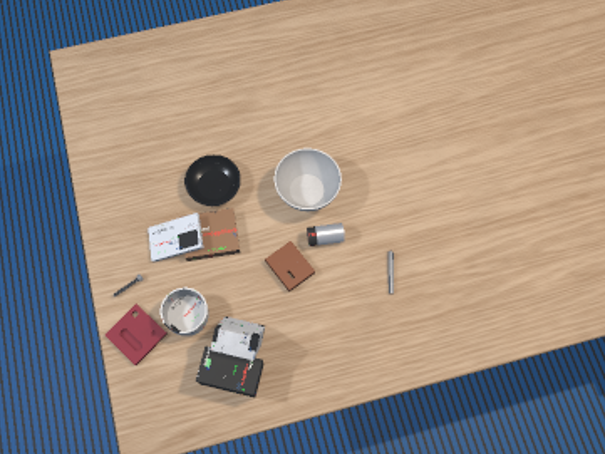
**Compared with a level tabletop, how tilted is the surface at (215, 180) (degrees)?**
1

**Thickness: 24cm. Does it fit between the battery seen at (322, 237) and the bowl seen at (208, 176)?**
no

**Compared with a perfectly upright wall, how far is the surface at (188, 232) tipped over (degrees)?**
71

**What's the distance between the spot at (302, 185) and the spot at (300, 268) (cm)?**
16

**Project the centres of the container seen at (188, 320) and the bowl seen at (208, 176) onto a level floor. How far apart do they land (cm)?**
24

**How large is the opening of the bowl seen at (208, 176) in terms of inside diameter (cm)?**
9

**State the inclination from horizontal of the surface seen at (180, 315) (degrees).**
0

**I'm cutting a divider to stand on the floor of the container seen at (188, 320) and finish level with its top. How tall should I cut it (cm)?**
3

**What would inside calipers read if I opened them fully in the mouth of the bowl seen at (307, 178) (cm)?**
11

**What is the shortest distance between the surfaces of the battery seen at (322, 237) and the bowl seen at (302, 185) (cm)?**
3

